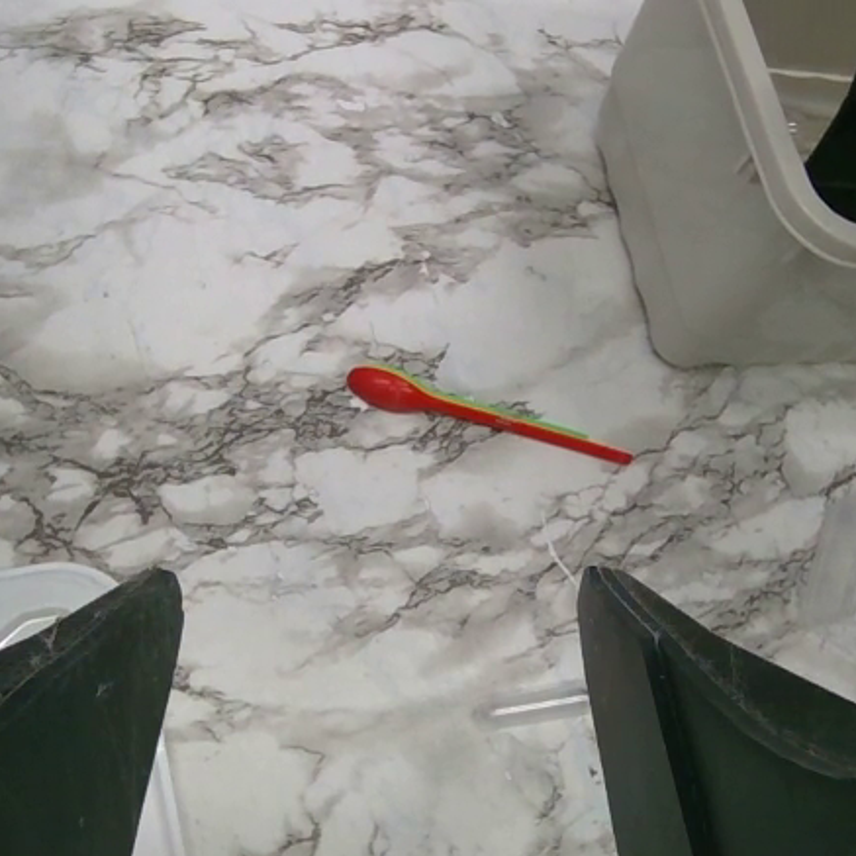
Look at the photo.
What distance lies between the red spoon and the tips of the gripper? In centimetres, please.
25.5 cm
